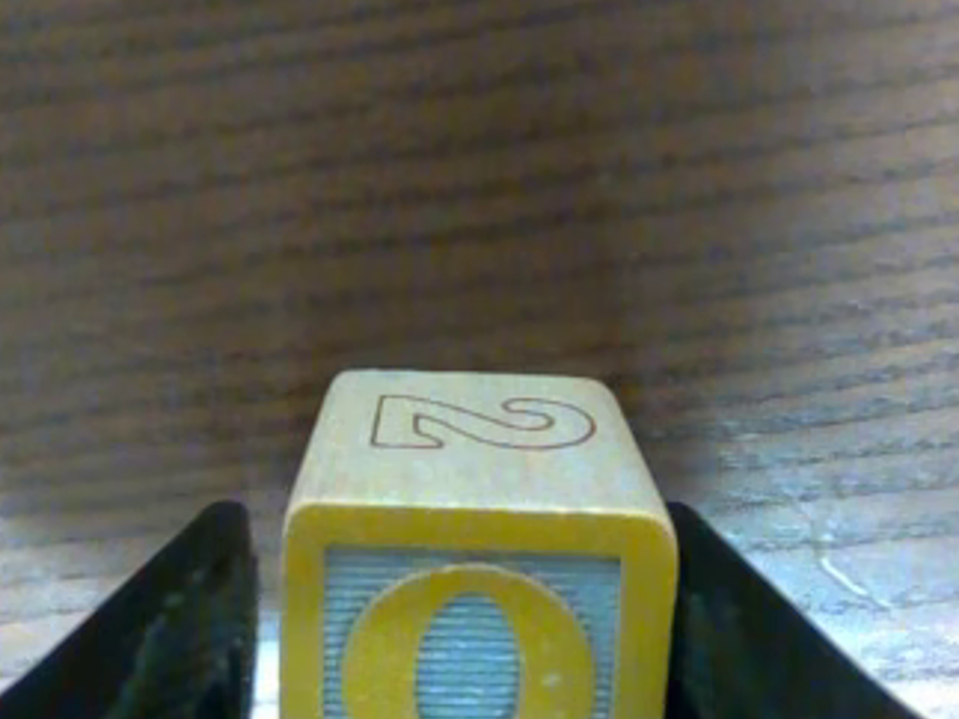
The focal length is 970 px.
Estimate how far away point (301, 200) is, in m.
0.098
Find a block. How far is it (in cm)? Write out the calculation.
Location: (479, 530)
Endpoints: (283, 561), (675, 561)
Size in the image = 675 - 283 = 392 px
Physical size ≈ 3.0 cm
Depth = focal length · physical size / size in the image = 970 · 3.0 / 392 = 7.4 cm
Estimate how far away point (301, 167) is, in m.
0.098
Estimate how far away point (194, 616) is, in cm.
7.6
